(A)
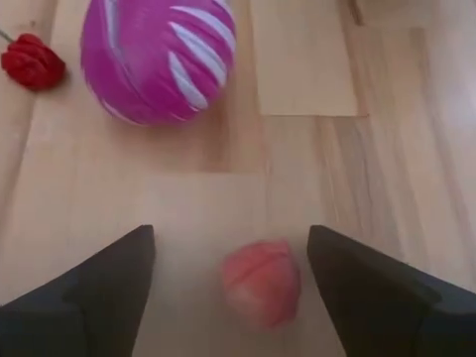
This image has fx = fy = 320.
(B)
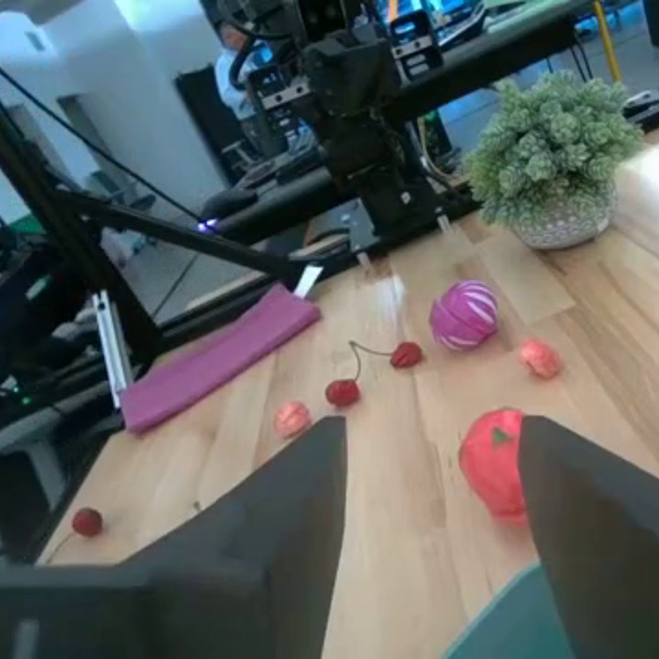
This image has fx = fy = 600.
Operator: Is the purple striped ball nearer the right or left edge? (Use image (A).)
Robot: left
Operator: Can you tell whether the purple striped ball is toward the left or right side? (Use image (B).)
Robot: right
